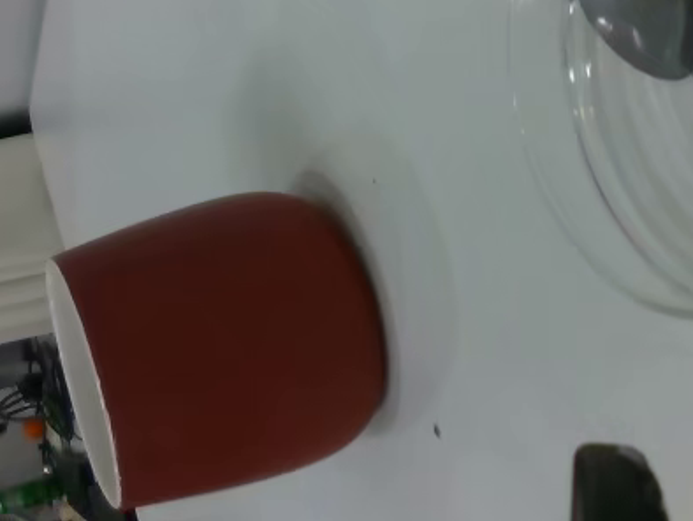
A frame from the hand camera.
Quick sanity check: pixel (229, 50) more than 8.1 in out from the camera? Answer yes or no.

Yes

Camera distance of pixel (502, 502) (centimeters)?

29.5 cm

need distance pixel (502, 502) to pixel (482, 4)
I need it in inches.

5.4 in

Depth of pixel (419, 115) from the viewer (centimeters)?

28.4 cm

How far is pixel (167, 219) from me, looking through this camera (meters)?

0.349 m

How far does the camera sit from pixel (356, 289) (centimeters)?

33.5 cm

